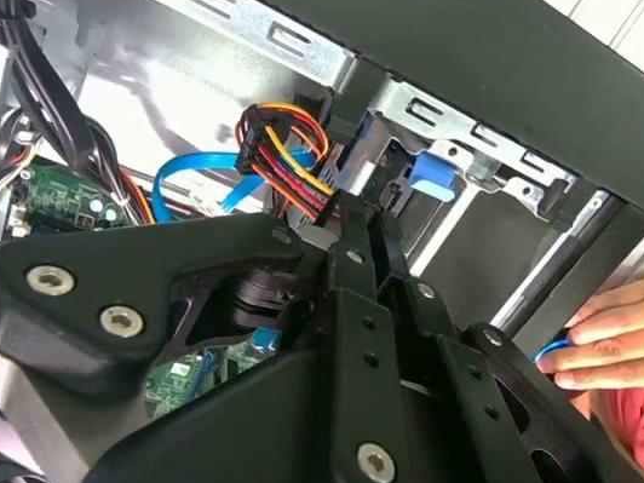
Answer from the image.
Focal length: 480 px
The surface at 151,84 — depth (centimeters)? 29.6 centimeters
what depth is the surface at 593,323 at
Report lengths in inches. 15.5 inches
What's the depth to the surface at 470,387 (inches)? 3.4 inches
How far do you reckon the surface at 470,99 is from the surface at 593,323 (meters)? 0.328 meters
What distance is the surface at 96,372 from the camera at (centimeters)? 6.4 centimeters
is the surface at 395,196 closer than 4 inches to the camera no
